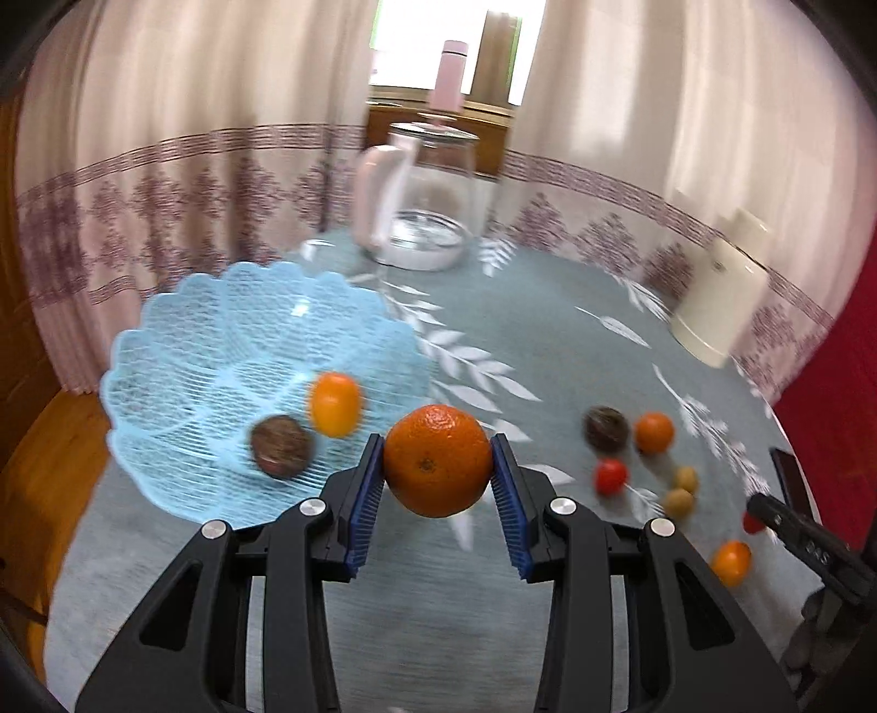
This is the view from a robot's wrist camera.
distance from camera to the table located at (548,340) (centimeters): 35.8
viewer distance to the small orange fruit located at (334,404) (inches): 7.8
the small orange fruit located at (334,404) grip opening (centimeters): 3.7
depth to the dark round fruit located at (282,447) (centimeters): 18.0
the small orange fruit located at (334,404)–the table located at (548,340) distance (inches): 9.8
